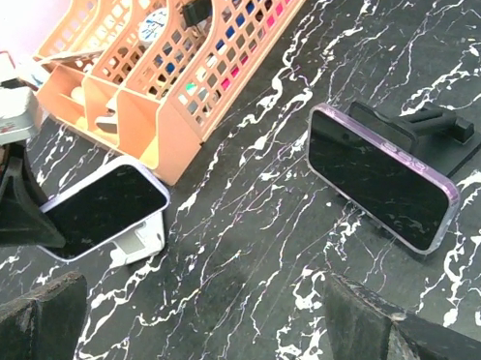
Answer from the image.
State whether the phone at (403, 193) appears to the left or right of the gripper in the photo. Right.
left or right: which way should the black stand at (436, 139) move to be centred horizontally in the shot? Left.
